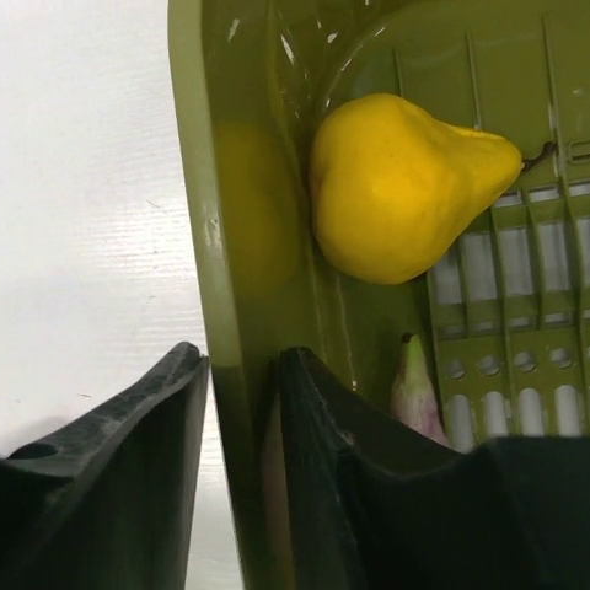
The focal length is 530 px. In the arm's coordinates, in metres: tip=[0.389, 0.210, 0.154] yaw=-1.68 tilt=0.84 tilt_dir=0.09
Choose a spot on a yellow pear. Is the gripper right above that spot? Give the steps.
Yellow pear: pixel (397, 186)
Where the gripper would land: (241, 357)
Error right in the image ≈ 0.043 m
Error up in the image ≈ 0.054 m
Image right, in the arm's axes = (cos(yaw), sin(yaw)) = (cos(-1.68), sin(-1.68)) = (-0.109, -0.994)
Image up, in the arm's axes = (-sin(yaw), cos(yaw)) = (0.994, -0.109)
Move = error right × image right + error up × image up = 0.043 × (-0.109, -0.994) + 0.054 × (0.994, -0.109) = (0.049, -0.049) m
Goal = tip + move = (0.389, 0.210) + (0.049, -0.049) = (0.438, 0.161) m
Length of the move = √(0.049² + (-0.049)²) = 0.069 m
Lined up (within 0.02 m)? 0.069 ≥ 0.02, so no
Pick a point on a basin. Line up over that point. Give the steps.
Basin: pixel (225, 220)
Where the gripper would land: (241, 357)
Error right in the image ≈ 0.001 m
Error up in the image ≈ 0.036 m
Image right, in the arm's axes = (cos(yaw), sin(yaw)) = (cos(-1.68), sin(-1.68)) = (-0.109, -0.994)
Image up, in the arm's axes = (-sin(yaw), cos(yaw)) = (0.994, -0.109)
Move = error right × image right + error up × image up = 0.001 × (-0.109, -0.994) + 0.036 × (0.994, -0.109) = (0.036, -0.005) m
Goal = tip + move = (0.389, 0.210) + (0.036, -0.005) = (0.425, 0.205) m
Length of the move = √(0.036² + (-0.005)²) = 0.036 m
Already lined up (within 0.02 m)? 0.036 ≥ 0.02, so no
